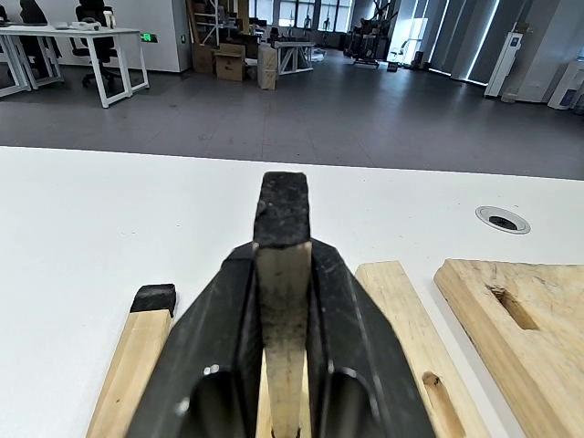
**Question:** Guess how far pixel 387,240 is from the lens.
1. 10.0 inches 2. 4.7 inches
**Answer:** 1

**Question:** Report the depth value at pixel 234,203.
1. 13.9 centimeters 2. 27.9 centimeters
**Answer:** 2

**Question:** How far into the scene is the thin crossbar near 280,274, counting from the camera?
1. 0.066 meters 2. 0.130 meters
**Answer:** 1

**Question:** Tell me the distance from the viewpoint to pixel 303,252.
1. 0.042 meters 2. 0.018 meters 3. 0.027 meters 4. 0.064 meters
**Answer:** 4

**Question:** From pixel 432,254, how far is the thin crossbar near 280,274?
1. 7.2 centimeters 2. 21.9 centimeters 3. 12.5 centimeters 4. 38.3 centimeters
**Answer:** 2

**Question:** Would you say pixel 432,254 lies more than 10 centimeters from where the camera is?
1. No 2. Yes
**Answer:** 2

